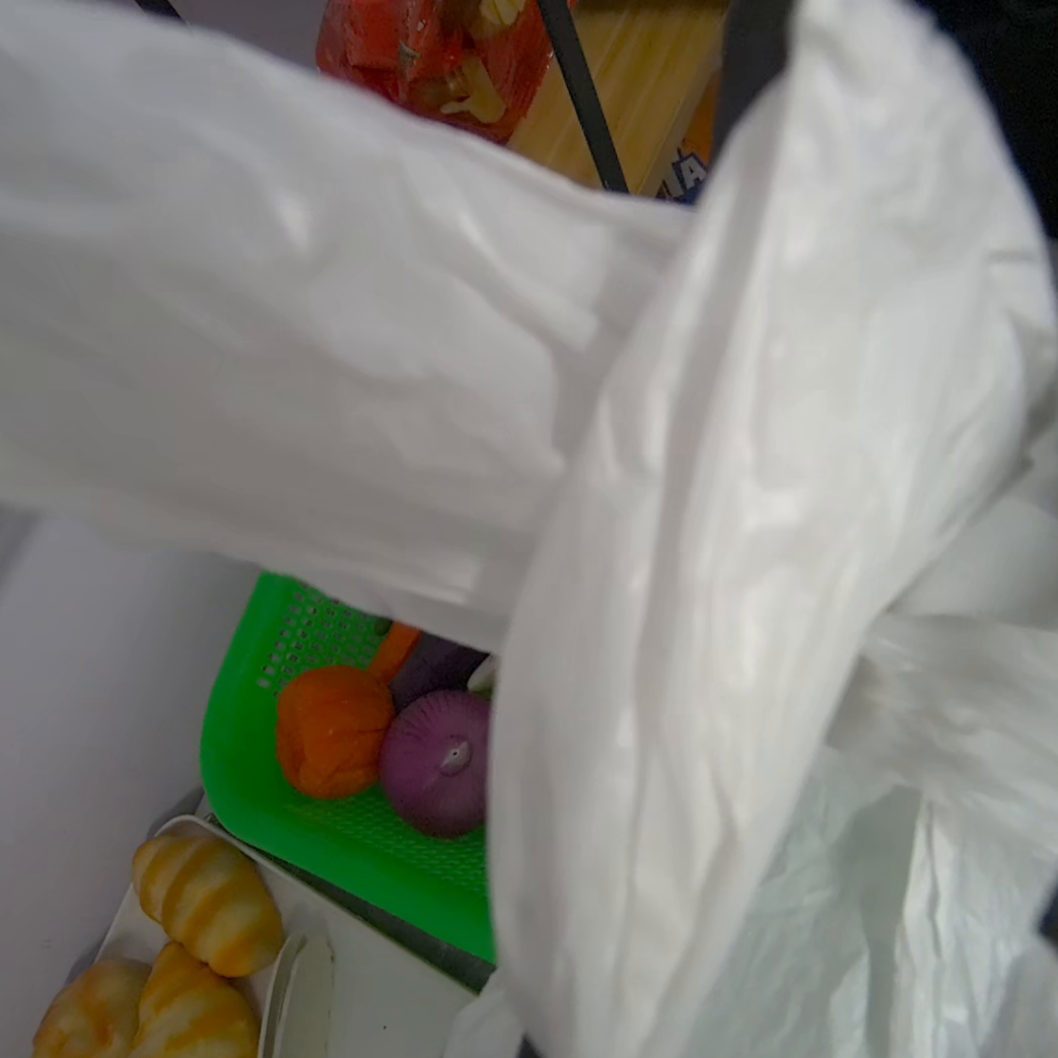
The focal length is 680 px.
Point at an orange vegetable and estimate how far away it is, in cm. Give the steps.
Position in the image: (332, 744)
Edge pixels: (276, 732), (385, 732)
Size in pixels = 385 - 276 = 109 px
Real size ≈ 6.0 cm
Distance from the camera = focal length × real size / size in pixels = 680 × 6.0 / 109 = 37.4 cm
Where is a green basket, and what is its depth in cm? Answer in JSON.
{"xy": [352, 843], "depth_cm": 33.3}
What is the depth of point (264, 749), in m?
0.387
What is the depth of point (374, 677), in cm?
40.1
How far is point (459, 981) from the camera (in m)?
0.372
